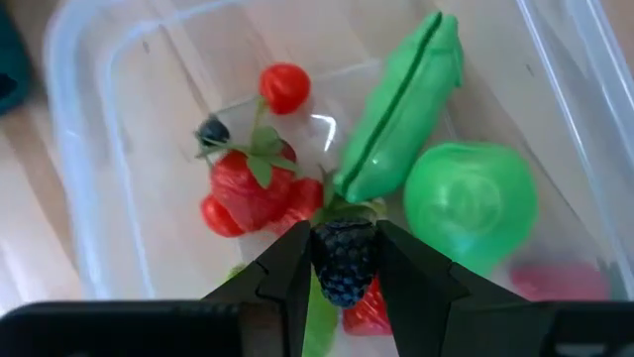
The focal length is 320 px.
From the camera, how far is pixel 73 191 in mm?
170

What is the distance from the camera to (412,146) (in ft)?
0.445

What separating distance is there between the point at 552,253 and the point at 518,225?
52 millimetres

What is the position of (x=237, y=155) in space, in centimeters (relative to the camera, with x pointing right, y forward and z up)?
(-3.6, 13.9, 1.2)

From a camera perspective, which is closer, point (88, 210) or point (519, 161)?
point (519, 161)

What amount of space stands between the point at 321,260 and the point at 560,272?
0.128 meters

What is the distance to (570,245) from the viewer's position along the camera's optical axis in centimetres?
15.1

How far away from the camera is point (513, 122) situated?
0.523 feet

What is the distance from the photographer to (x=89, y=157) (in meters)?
0.172

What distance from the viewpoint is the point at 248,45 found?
0.173 meters

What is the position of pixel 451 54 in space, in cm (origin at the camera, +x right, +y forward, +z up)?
(5.5, 13.3, 5.3)

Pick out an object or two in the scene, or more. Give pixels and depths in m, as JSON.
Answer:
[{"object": "dark berry", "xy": [343, 263], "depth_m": 0.091}]

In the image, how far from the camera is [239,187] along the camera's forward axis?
0.444ft

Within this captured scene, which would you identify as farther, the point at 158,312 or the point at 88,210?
the point at 88,210

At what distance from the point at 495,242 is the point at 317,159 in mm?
87

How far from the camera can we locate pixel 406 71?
0.135 meters

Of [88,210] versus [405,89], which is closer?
[405,89]

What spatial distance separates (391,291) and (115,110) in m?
0.171
